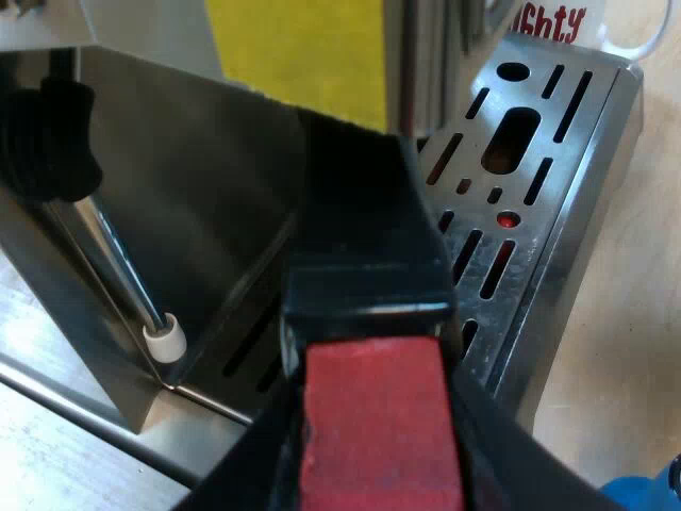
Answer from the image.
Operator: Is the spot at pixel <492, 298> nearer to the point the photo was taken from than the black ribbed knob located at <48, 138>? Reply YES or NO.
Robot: NO
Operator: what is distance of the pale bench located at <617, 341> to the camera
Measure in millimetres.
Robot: Close to 320 millimetres.
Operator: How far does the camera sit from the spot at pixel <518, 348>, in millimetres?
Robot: Its depth is about 257 millimetres.
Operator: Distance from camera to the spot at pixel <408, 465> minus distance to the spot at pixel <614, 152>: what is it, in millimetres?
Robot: -249 millimetres, approximately.
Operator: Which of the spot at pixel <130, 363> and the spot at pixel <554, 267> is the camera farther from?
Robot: It's the spot at pixel <554, 267>.
